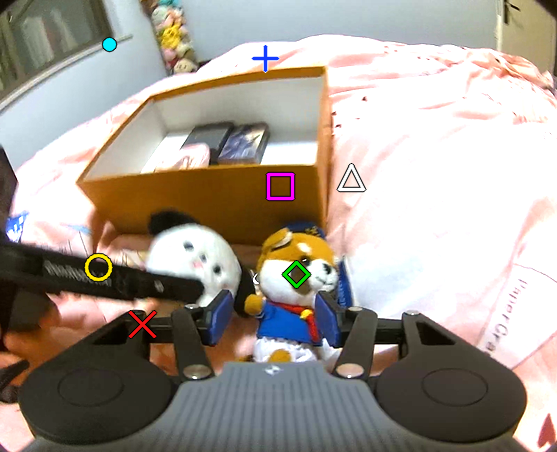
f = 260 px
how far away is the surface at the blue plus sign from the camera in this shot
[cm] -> 57 centimeters
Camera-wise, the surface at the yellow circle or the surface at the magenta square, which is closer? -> The surface at the yellow circle
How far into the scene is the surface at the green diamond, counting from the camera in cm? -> 18 centimeters
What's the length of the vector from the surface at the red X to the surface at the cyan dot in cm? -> 198 centimeters
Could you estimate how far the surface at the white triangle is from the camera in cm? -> 27 centimeters
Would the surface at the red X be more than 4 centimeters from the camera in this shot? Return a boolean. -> True
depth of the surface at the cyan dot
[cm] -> 113 centimeters
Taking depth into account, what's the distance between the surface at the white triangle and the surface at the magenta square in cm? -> 11 centimeters
